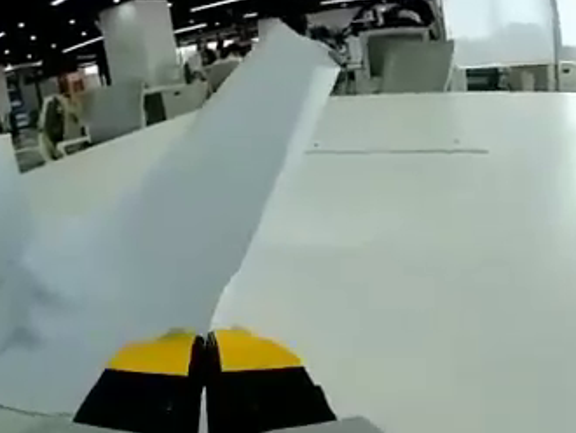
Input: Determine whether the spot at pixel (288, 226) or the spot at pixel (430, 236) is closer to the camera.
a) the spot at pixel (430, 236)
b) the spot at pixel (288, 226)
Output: a
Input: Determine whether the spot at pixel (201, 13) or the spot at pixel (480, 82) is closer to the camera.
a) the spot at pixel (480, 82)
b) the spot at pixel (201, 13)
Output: a
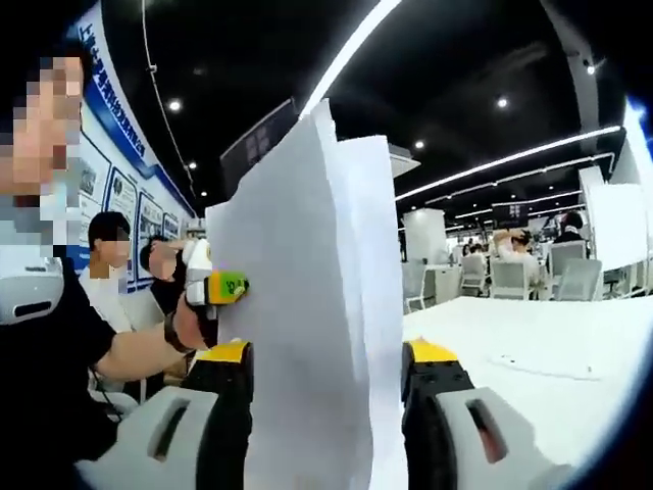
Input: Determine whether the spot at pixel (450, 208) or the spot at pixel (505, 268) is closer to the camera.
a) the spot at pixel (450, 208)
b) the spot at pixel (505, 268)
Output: b
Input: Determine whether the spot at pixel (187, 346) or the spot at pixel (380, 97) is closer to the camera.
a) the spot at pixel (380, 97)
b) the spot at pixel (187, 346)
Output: b
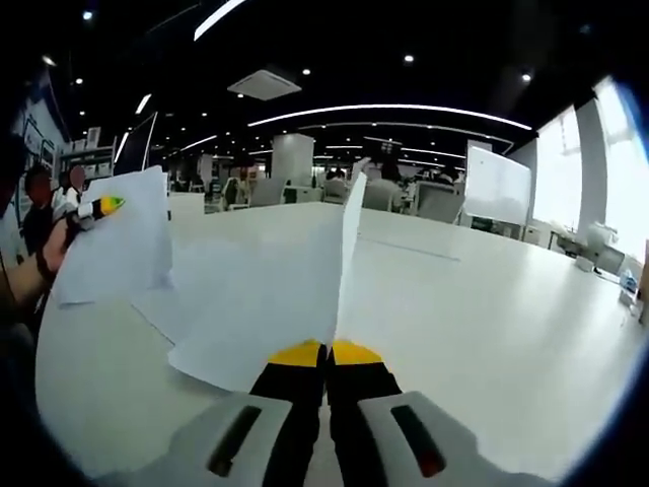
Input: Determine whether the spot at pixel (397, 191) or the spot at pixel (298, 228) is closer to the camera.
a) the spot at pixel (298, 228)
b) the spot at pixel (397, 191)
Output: a
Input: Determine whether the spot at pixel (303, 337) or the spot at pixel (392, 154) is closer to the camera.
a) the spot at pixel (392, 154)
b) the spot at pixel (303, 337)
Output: b
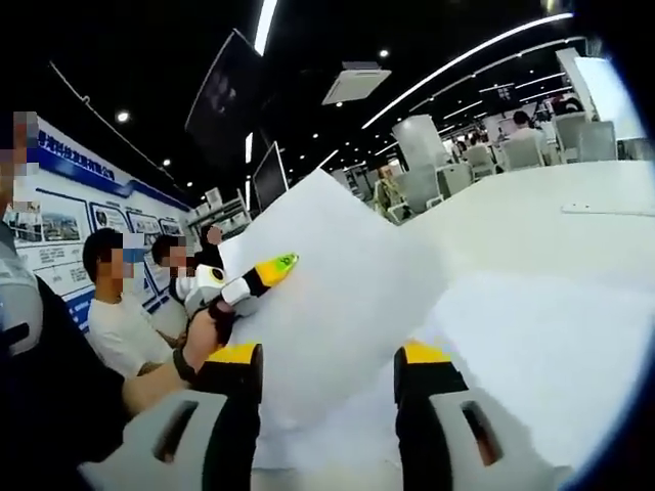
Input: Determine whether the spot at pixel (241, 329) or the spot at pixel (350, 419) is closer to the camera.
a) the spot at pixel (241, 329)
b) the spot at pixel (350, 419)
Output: b
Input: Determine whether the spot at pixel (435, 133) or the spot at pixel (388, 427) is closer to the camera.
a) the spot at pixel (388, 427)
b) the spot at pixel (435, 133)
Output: a
